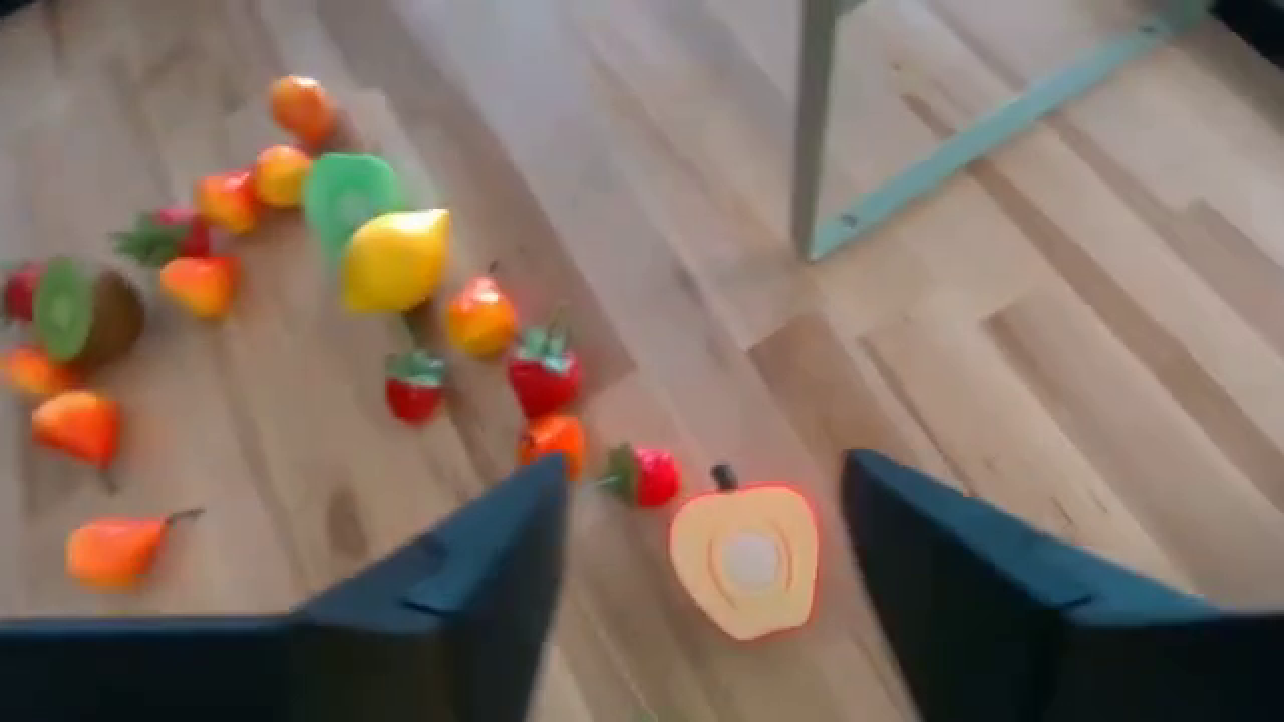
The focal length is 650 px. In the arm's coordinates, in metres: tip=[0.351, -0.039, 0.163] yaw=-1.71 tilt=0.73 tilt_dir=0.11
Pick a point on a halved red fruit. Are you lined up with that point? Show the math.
Halved red fruit: at (747, 558)
Where the gripper would land, going straight down: (764, 535)
Offset right in the image ≈ -0.007 m
Offset up in the image ≈ -0.008 m
Image right, in the arm's axes = (cos(yaw), sin(yaw)) = (cos(-1.71), sin(-1.71)) = (-0.139, -0.990)
Image up, in the arm's axes = (-sin(yaw), cos(yaw)) = (0.990, -0.139)
Move = offset right × image right + offset up × image up = -0.007 × (-0.139, -0.990) + (-0.008) × (0.990, -0.139) = (-0.007, 0.008) m
Goal = tip + move = (0.351, -0.039) + (-0.007, 0.008) = (0.344, -0.031) m
Distance to move = √((-0.007)² + 0.008²) = 0.011 m
Lined up (within 0.02 m)? 0.011 < 0.02, so yes
